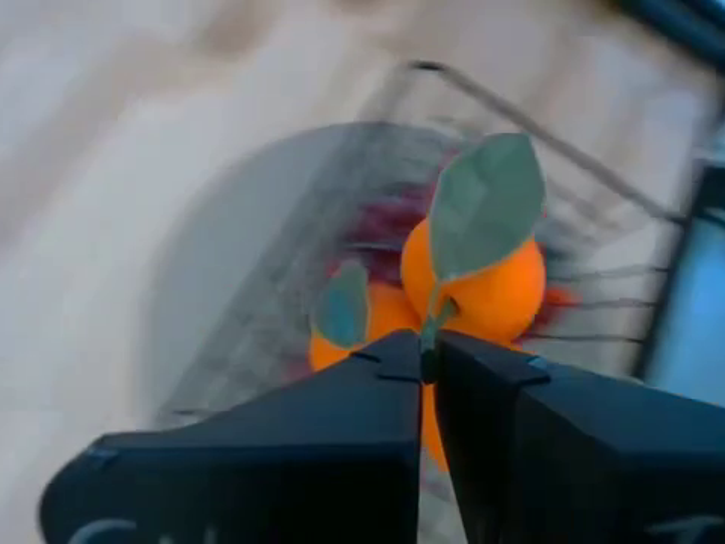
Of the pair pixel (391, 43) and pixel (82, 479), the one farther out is pixel (391, 43).
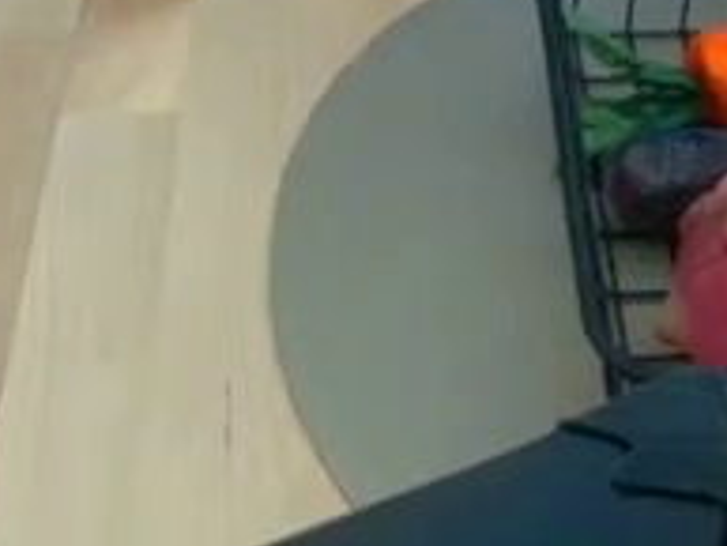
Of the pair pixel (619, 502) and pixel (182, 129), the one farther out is pixel (182, 129).
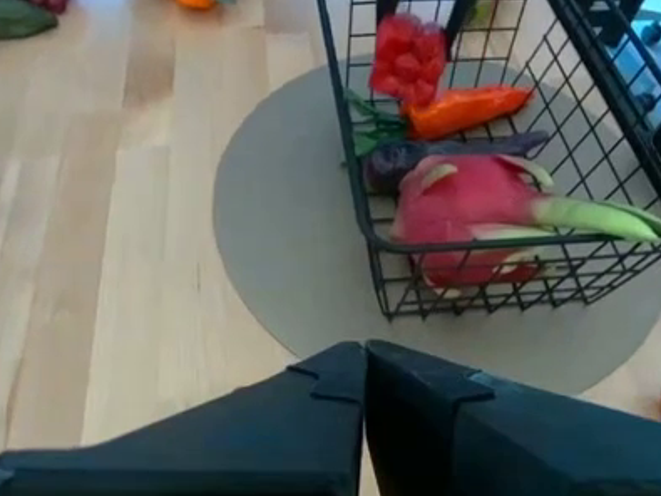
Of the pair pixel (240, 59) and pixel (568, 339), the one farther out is pixel (240, 59).
